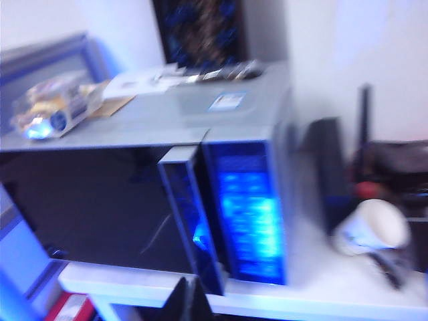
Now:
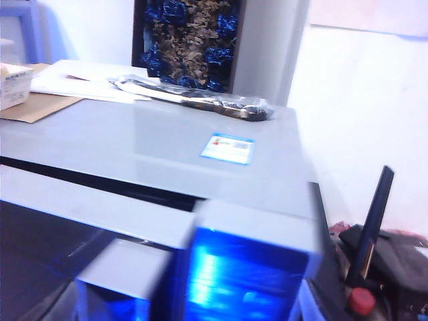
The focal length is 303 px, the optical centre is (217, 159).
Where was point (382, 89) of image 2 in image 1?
[370, 21]
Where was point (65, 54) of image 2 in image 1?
[119, 69]
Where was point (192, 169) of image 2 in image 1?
[203, 117]
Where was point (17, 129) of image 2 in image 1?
[104, 120]
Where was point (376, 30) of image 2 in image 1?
out of view
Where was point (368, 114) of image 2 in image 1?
[365, 45]
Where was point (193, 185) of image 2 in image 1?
[203, 124]
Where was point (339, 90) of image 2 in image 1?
[333, 33]
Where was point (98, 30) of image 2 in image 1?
[137, 43]
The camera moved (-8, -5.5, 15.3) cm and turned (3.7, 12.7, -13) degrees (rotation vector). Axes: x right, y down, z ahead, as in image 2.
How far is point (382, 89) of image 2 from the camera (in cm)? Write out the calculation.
Same point in image 1: (370, 21)
Lens distortion: small
Without the rotation = (370, 21) rotated by (-3.7, -12.7, 13) degrees = (312, 81)
Shift in x = 312 - 382 = -70 px
Pixels from centre = 312 - 217 = 95 px
Depth = (focal length * move right - pixels from centre * move ahead) / shift = (303 * (-8) - 95 * 15.3) / (-70) = (-2424 - 1453.5) / (-70) = -3877.5 / (-70) = 55.4 cm
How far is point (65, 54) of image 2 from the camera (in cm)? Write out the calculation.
Same point in image 1: (119, 69)
Lens distortion: small
Without the rotation = (119, 69) rotated by (-3.7, -12.7, 13) degrees = (65, 53)
Shift in y = 53 - 54 = -1 px, too small to triangulate
Depth by eye: about 80.6 cm
